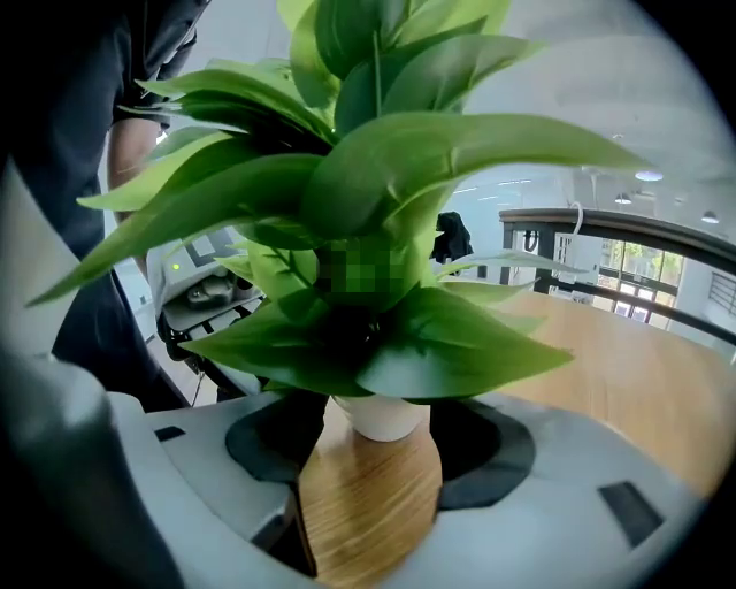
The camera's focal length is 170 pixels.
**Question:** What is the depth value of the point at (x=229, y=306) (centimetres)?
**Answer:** The camera is 13.1 cm from the point at (x=229, y=306).

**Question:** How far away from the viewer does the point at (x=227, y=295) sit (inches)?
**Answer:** Estimated at 4.7 in.

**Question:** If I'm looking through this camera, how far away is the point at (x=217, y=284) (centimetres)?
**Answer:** Around 11.4 cm.

